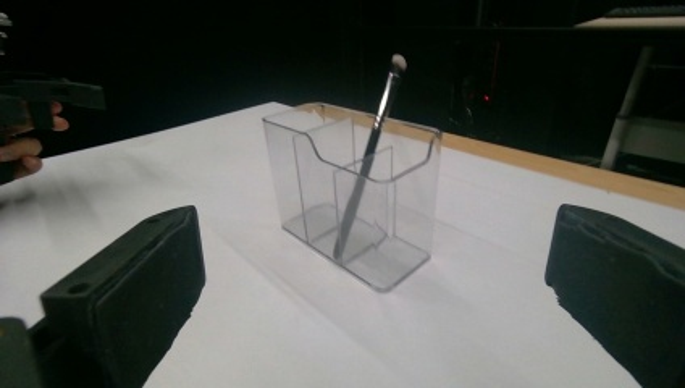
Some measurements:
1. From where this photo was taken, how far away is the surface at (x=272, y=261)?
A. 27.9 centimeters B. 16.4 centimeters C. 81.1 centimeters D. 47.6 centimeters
A
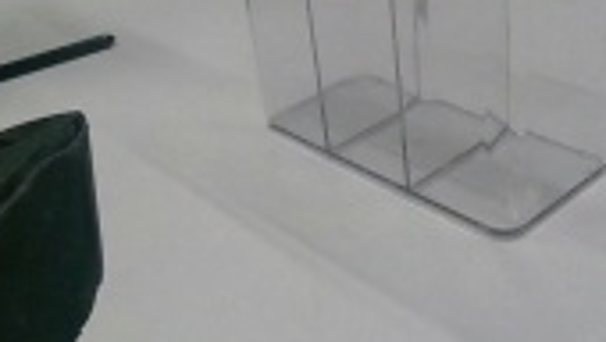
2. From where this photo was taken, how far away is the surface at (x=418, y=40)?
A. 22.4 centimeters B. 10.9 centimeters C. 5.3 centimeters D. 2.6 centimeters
A
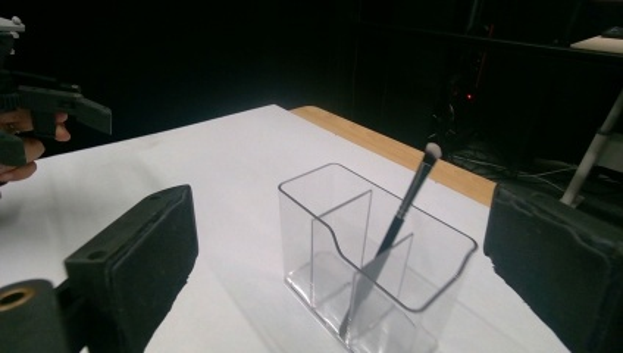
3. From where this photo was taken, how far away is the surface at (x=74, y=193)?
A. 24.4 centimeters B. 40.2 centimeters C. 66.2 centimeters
B
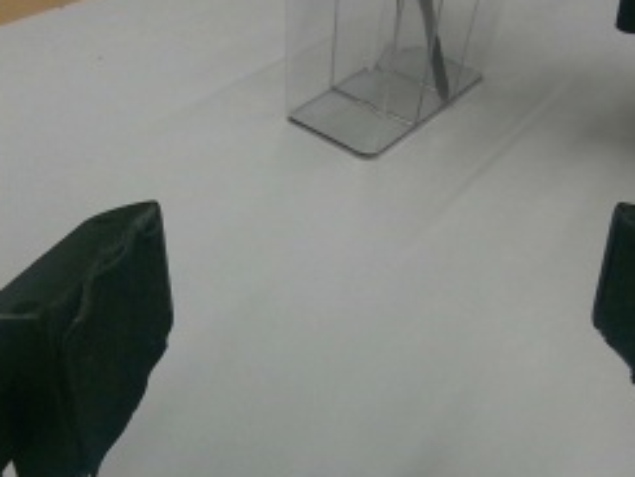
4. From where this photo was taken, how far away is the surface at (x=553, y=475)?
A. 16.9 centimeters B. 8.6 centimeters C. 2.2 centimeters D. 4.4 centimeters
A
